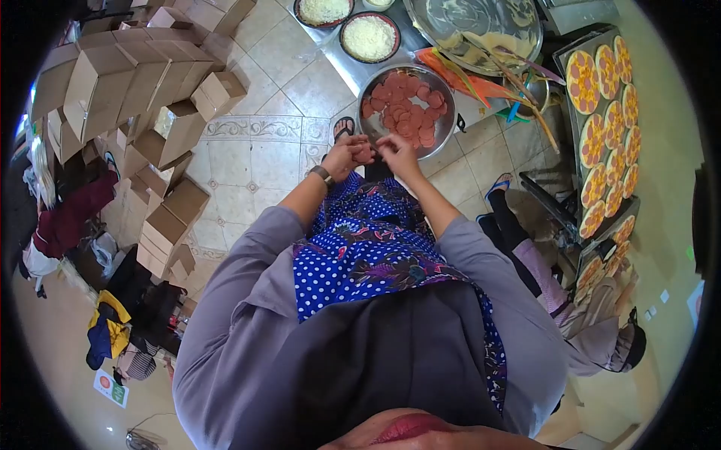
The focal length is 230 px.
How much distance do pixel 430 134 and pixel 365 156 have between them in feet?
0.739

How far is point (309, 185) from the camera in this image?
1.403 feet

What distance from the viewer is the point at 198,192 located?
1298mm

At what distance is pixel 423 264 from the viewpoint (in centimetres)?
21.8

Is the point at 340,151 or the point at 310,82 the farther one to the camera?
the point at 310,82

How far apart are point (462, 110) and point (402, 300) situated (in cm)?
61.9

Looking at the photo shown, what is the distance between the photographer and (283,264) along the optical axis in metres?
0.225

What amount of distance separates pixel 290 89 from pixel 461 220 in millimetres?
1043

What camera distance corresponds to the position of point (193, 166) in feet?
3.902

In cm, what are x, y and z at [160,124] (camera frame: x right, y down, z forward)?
(-112.0, -54.8, 83.3)

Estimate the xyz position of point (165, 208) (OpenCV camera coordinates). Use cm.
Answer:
(-100.5, -7.1, 87.5)

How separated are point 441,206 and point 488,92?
44.2 cm

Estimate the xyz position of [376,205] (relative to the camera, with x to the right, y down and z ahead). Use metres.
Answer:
(0.032, -0.031, 0.444)

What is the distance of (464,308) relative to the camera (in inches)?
7.37

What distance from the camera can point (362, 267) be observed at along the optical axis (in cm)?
22.9

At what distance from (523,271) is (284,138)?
54.86 inches

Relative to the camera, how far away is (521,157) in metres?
1.194

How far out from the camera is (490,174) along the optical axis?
128.1cm

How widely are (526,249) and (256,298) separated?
47.01 inches
